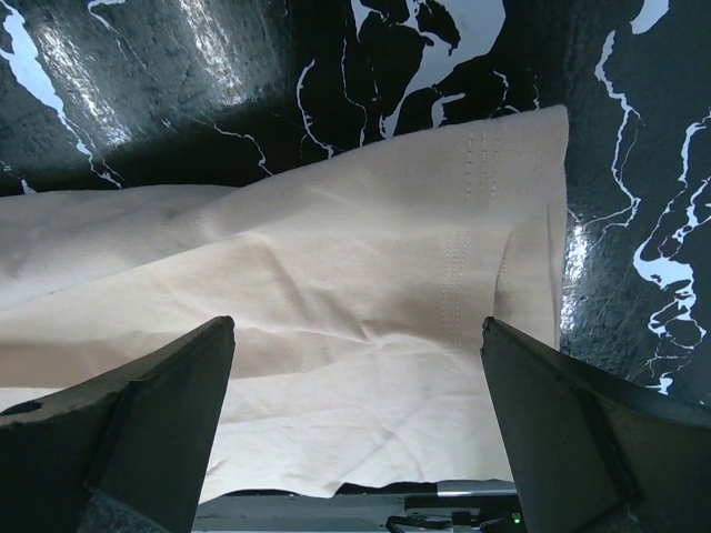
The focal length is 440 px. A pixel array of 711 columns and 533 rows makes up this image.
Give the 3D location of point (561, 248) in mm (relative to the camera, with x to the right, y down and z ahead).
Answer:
(78, -9, 168)

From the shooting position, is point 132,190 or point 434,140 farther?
point 132,190

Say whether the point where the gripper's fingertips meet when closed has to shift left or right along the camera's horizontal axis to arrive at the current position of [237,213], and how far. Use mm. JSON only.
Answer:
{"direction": "left", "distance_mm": 34}

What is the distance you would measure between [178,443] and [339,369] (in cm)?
14.2

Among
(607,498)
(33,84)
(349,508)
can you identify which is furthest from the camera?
(349,508)

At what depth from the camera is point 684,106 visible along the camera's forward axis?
0.129 meters

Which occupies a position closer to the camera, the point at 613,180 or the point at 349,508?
the point at 613,180

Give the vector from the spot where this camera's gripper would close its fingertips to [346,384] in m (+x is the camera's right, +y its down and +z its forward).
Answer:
(-0.006, 0.048, 0.108)

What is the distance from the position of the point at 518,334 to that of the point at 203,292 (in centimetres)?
12.9

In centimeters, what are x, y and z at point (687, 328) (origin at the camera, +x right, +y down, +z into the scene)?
(15.7, 2.7, 20.6)

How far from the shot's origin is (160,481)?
0.095 m

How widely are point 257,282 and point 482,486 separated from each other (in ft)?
1.021

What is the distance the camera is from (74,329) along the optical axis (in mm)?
211

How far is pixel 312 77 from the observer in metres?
0.129

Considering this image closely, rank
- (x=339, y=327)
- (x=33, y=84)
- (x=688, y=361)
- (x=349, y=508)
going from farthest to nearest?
1. (x=349, y=508)
2. (x=688, y=361)
3. (x=339, y=327)
4. (x=33, y=84)

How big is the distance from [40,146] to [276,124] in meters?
0.085

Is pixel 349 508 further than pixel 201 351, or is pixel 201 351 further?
pixel 349 508

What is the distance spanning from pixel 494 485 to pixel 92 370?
32.9cm

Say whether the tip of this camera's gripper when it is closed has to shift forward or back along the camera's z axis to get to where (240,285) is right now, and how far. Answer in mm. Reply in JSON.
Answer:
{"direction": "forward", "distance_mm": 33}

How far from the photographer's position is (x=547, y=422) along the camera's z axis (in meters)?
0.097

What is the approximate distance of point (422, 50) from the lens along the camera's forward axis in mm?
122

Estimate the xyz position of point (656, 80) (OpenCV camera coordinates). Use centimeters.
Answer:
(8.6, -5.5, 12.5)

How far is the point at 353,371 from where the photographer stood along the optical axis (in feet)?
0.803

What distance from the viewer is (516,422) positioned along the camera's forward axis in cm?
11.7

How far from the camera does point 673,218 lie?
0.159 metres

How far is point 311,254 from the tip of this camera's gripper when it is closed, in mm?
38

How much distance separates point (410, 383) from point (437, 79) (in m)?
0.175
